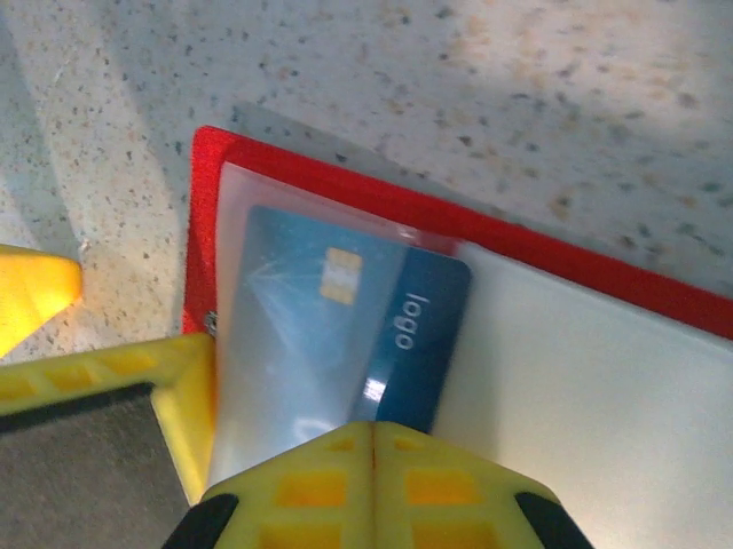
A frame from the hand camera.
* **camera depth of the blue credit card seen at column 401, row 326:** 9.3 cm.
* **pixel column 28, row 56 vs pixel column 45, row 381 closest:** Pixel column 45, row 381.
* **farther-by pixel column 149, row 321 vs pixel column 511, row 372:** 7.2 cm.
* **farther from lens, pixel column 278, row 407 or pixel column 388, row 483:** Pixel column 278, row 407.
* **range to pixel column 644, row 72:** 7.4 cm.
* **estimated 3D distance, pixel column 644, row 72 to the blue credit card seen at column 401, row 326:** 6.2 cm.
